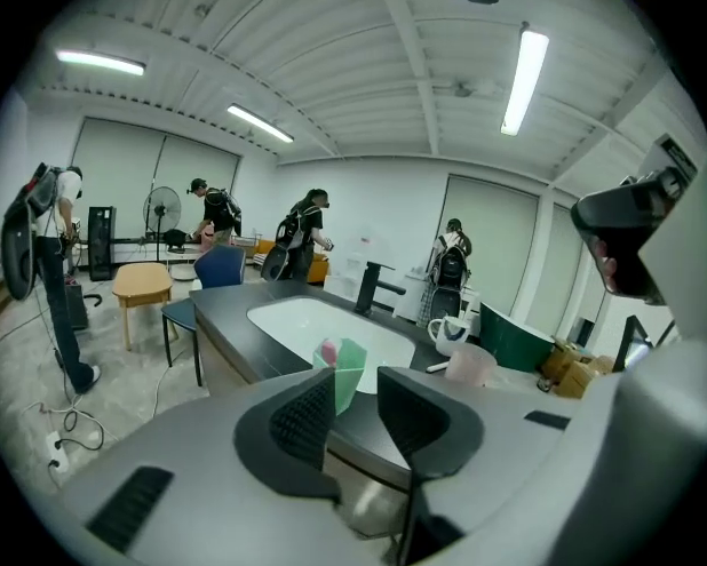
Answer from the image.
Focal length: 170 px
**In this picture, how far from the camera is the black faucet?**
0.6 metres

